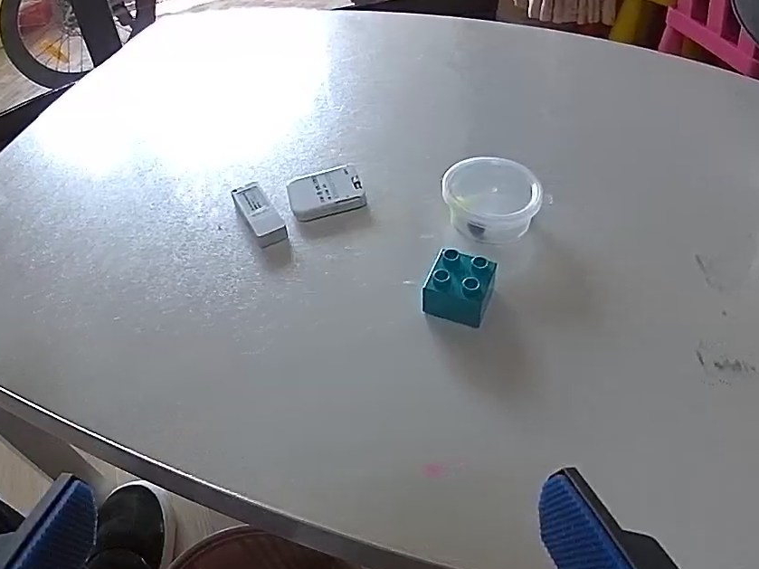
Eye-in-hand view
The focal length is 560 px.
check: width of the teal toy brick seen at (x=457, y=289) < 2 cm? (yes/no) No
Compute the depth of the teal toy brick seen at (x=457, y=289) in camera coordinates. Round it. 27 cm
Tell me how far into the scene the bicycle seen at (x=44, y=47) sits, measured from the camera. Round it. 142 cm
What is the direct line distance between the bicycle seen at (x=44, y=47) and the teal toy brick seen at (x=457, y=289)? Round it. 169 cm
